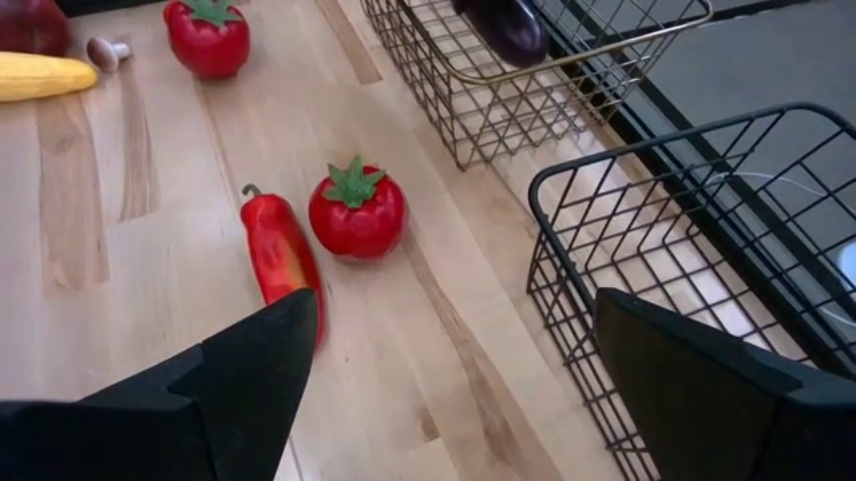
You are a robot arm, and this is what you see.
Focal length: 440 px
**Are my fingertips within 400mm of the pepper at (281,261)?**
Yep.

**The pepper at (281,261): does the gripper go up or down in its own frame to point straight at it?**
Down.

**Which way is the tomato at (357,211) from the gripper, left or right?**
Left.

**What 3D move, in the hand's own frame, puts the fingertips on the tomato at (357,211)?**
55mm left, 29mm down, 176mm forward.

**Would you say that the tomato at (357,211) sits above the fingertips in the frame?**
Yep.

